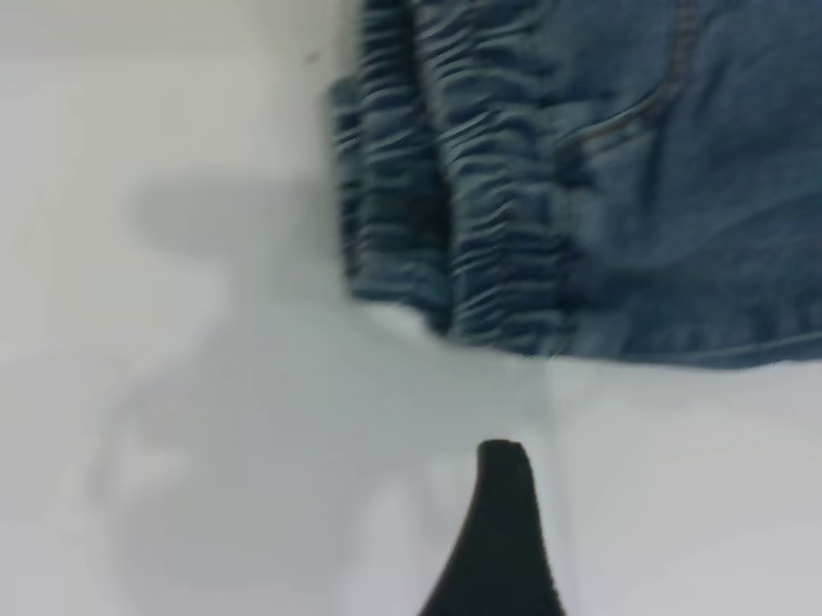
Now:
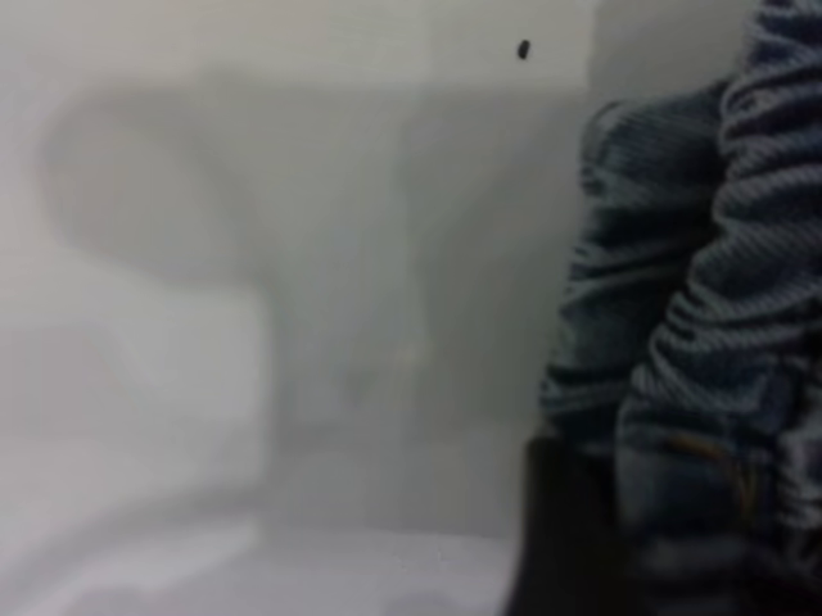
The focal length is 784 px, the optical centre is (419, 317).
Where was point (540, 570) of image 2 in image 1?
on the gripper
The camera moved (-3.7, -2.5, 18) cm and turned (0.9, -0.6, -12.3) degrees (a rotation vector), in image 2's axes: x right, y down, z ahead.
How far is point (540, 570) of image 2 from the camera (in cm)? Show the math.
Match in image 1: it moves with the camera, so can't triangulate
Depth ~ 8.9 cm
